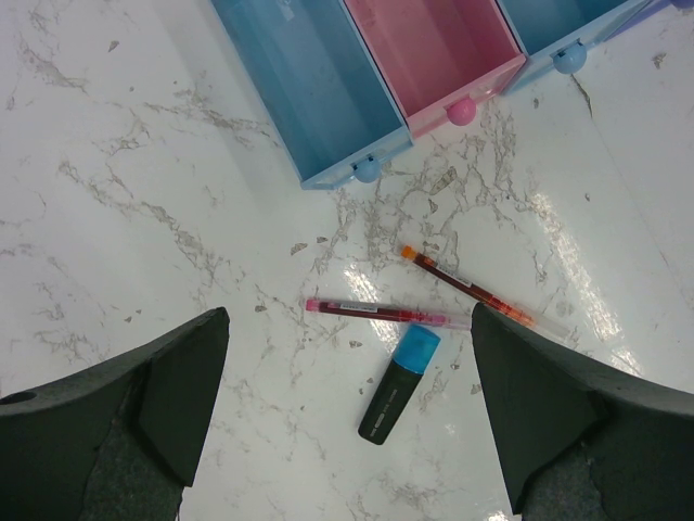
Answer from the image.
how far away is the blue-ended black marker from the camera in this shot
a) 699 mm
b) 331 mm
b
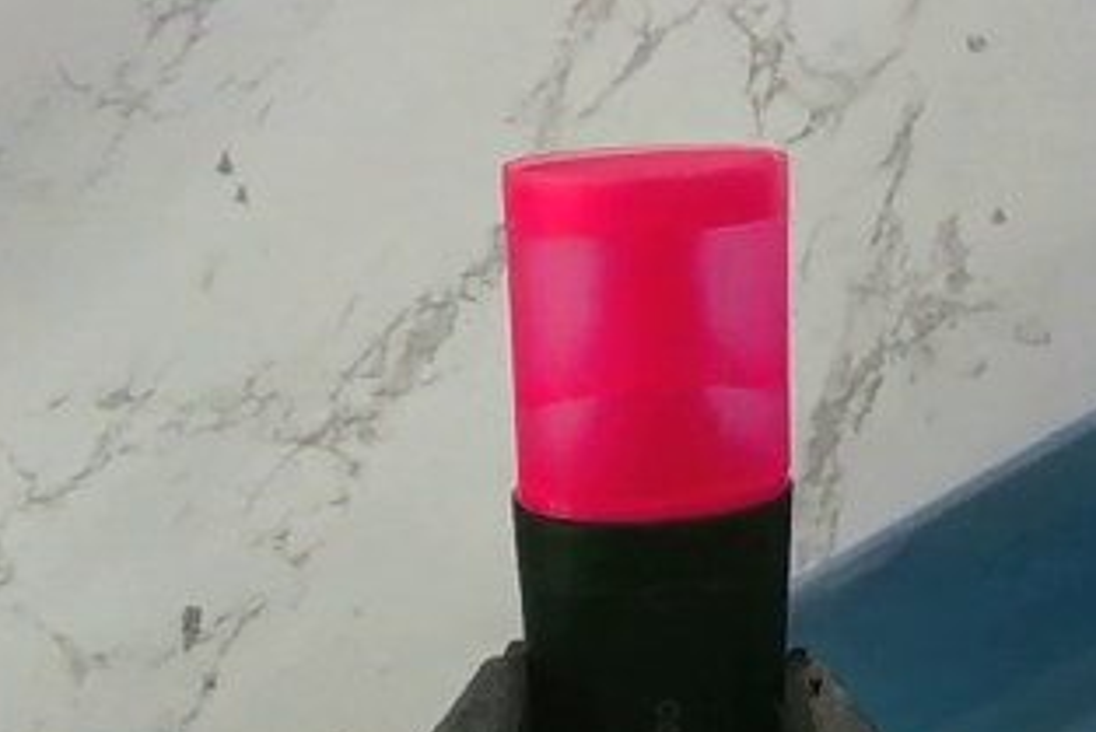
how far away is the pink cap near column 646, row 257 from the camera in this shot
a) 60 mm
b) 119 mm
b
